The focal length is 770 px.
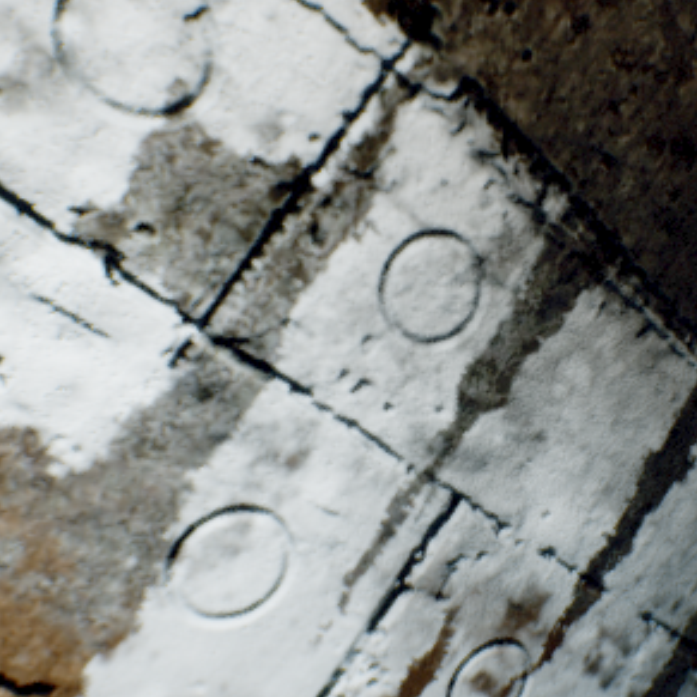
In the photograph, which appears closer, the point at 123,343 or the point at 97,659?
the point at 123,343

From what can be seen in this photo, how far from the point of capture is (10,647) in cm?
69

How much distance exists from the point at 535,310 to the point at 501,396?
101mm

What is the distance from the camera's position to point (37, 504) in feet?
2.22

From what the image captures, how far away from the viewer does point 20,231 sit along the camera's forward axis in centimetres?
63

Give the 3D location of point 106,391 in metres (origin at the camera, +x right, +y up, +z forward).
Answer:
(-0.19, -0.04, 0.68)

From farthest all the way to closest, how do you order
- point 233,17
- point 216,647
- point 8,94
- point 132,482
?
point 216,647 → point 132,482 → point 233,17 → point 8,94

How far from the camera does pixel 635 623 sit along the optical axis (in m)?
0.97

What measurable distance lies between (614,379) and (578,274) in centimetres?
14

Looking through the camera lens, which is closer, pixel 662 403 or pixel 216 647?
pixel 216 647

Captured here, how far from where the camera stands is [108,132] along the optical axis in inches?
25.1

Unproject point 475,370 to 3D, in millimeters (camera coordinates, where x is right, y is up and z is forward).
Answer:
(139, -23, 799)

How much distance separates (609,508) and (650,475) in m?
0.07

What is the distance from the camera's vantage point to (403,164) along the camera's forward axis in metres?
0.72

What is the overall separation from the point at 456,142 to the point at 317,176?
0.14 m

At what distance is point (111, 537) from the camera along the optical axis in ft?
2.30

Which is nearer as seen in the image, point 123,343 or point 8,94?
point 8,94

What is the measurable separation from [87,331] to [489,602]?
20.7 inches

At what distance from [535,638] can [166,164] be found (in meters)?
0.68

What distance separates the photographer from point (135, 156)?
646 mm

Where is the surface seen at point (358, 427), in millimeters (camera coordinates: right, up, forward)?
(15, -79, 764)

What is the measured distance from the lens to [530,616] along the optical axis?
2.95 ft

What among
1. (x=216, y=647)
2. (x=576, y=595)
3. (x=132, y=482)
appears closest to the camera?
(x=132, y=482)
